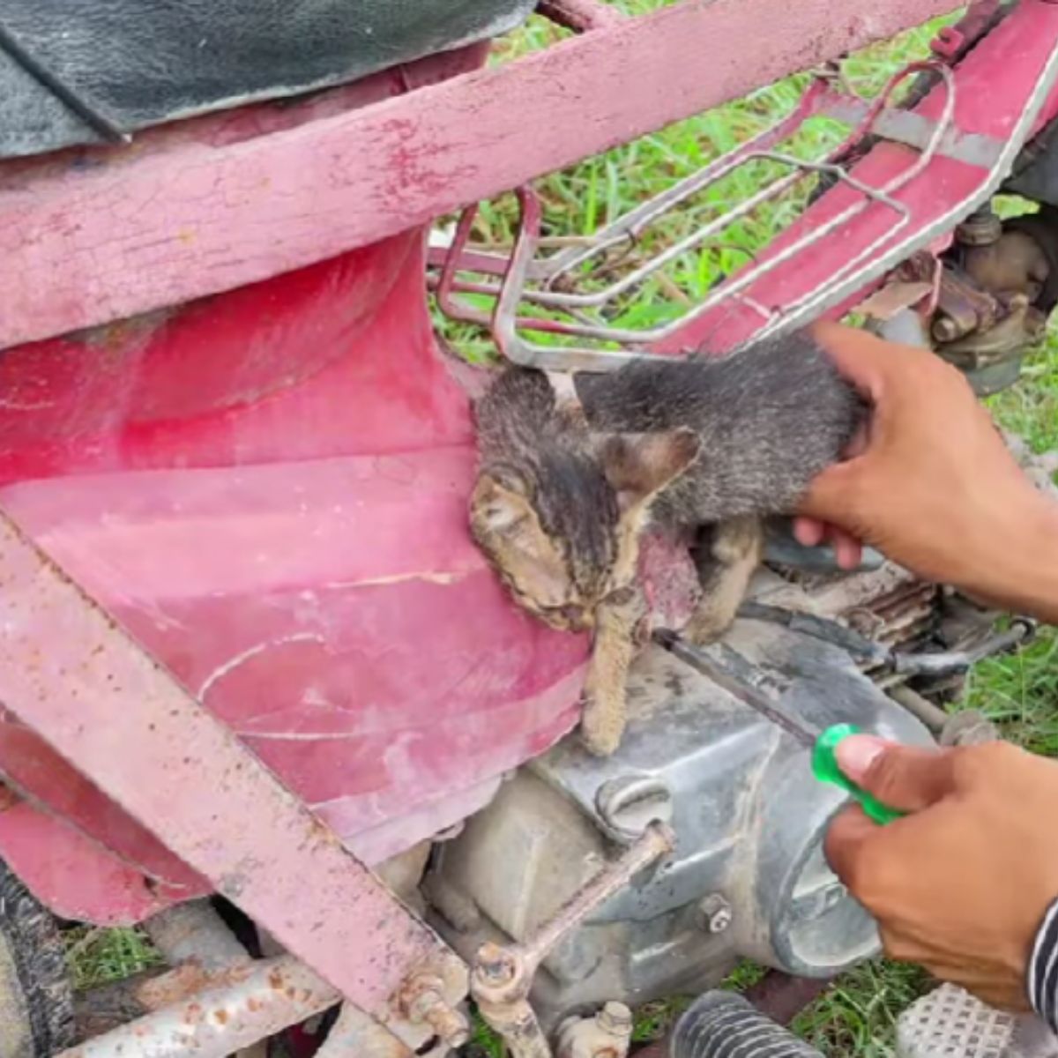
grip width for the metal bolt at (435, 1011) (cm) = 2
